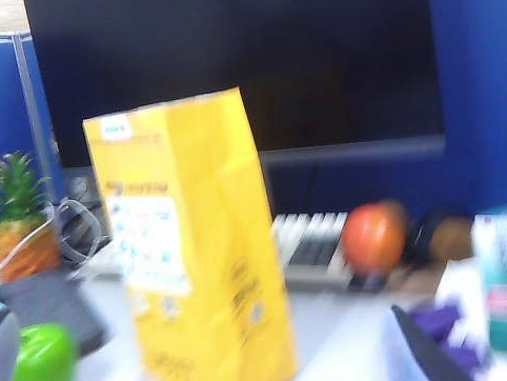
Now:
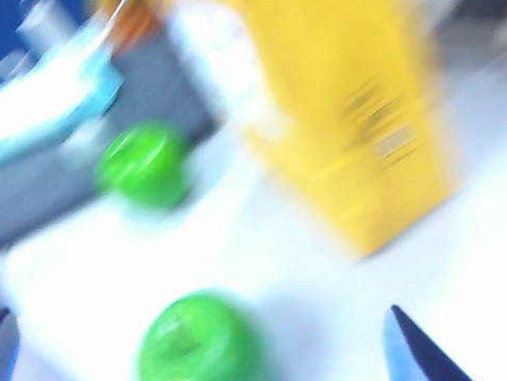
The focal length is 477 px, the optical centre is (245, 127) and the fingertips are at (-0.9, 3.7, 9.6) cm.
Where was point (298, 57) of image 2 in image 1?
[206, 228]
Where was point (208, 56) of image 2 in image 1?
[134, 244]
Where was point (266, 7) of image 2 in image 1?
[194, 193]
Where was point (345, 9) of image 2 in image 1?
[236, 206]
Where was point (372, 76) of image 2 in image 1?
[247, 254]
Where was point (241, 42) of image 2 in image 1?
[168, 221]
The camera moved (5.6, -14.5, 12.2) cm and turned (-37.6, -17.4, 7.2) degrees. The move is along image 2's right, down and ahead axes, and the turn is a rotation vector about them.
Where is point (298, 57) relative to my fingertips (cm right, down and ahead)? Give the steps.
Same point in image 1: (206, 228)
Lens distortion: small
Without the rotation = (206, 228) rotated by (37.6, 17.4, -7.2) degrees = (354, -111)
Parallax in y = -111 - 57 = -168 px
Pixels from centre = -111 - 127 = -238 px
Depth = (focal length · move down - pixels from centre · move ahead) / parallax = (477 · (-14.5) - (-238) · 12.2) / (-168) = (-6916.5 - (-2903.6)) / (-168) = -4012.9 / (-168) = 23.9 cm
Right of the camera = (x - centre x) · depth / focal length = (298 - 245) · 23.9 / 477 = 2.7 cm
Down from the camera = (y - centre y) · depth / focal length = (57 - 127) · 23.9 / 477 = -3.5 cm
From the fingertips = (right, down, depth) - fingertips = (2.7, -3.5, 23.9) - (-0.9, 3.7, 9.6) = (3.6, -7.2, 14.3) cm
Is that point where the fingertips would close? no
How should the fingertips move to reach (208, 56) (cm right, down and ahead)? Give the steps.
Same point in image 1: (134, 244)
Lens distortion: small
Without the rotation = (134, 244) rotated by (37.6, 17.4, -7.2) degrees = (279, -80)
Parallax in y = -80 - 56 = -136 px
Pixels from centre = -80 - 127 = -207 px
Depth = (focal length · move down - pixels from centre · move ahead) / parallax = (477 · (-14.5) - (-207) · 12.2) / (-136) = (-6916.5 - (-2525.4)) / (-136) = -4391.1 / (-136) = 32.3 cm
Right of the camera = (x - centre x) · depth / focal length = (208 - 245) · 32.3 / 477 = -2.5 cm
Down from the camera = (y - centre y) · depth / focal length = (56 - 127) · 32.3 / 477 = -4.8 cm
From the fingertips = (right, down, depth) - fingertips = (-2.5, -4.8, 32.3) - (-0.9, 3.7, 9.6) = (-1.6, -8.5, 22.7) cm
Is that point where the fingertips would close? no
